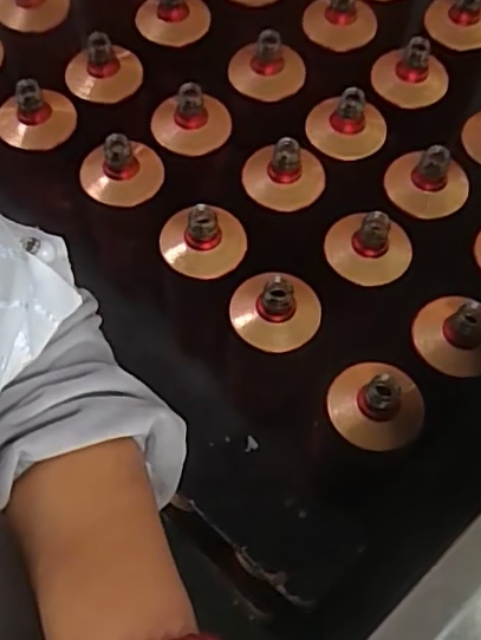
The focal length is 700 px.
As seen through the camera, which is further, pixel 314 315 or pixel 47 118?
pixel 47 118

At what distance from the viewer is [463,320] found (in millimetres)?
597

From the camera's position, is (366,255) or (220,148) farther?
(220,148)

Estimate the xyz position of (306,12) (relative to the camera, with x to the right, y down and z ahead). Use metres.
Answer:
(0.072, -0.332, 0.822)

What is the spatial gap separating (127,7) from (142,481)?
660 millimetres

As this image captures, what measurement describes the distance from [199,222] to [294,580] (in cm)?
35.6

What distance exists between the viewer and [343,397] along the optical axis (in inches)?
23.24

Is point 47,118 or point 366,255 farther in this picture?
point 47,118

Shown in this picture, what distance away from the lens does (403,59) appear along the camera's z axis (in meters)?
0.75

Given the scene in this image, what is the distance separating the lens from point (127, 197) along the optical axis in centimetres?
70.5

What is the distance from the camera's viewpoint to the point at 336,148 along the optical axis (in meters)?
0.72

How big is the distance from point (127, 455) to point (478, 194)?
0.52 meters

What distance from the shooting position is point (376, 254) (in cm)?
64.6

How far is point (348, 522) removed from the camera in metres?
0.70

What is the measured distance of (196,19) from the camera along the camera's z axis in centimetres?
78.2

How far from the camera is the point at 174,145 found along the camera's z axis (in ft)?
2.34

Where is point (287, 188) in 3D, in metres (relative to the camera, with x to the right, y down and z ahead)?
(0.045, -0.123, 0.698)

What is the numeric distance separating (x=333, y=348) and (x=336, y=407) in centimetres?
12.2

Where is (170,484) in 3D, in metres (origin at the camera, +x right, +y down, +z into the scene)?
(-0.036, 0.087, 0.358)

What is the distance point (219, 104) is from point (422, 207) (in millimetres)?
232

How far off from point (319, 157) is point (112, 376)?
0.47m
